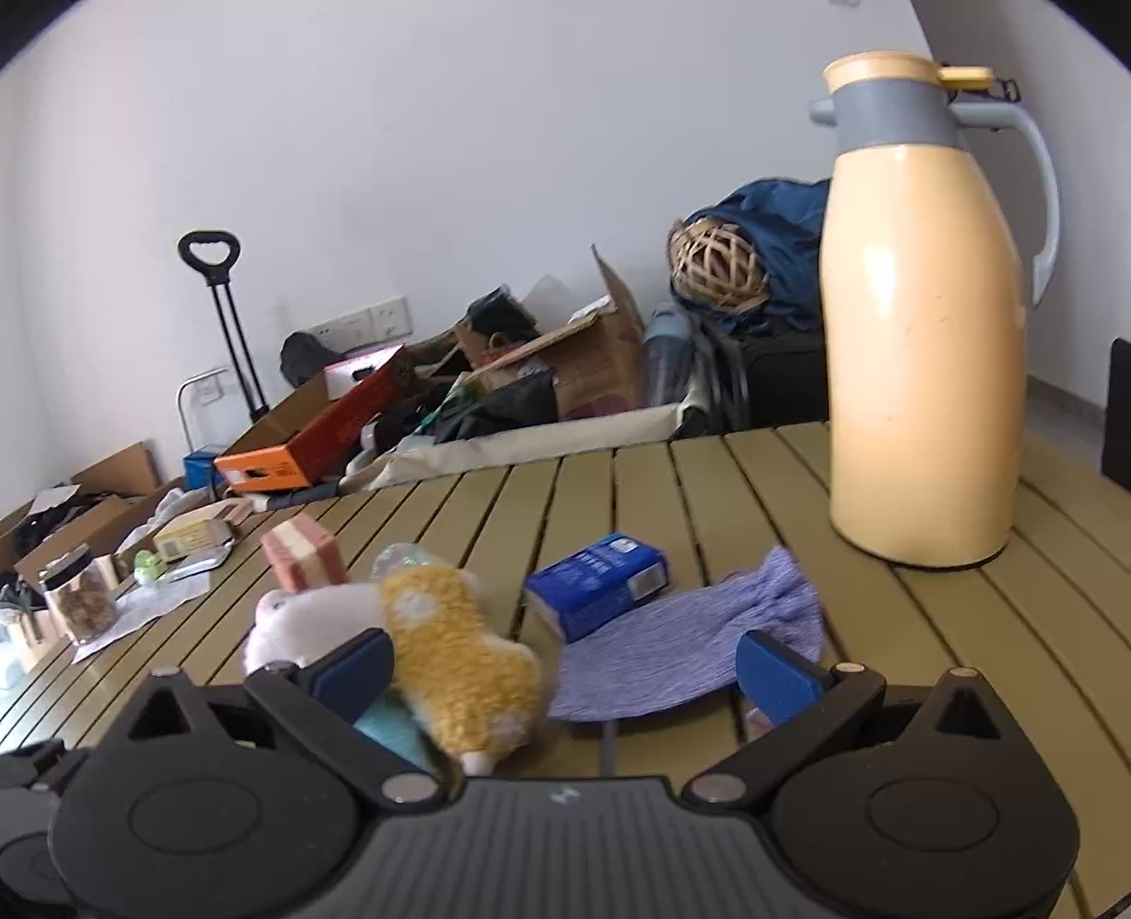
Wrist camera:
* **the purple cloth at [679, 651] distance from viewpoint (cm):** 24.5
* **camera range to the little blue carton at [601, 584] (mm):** 297
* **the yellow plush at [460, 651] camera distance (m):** 0.213
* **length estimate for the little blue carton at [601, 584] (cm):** 7.3
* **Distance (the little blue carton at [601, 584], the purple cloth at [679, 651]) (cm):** 6.8
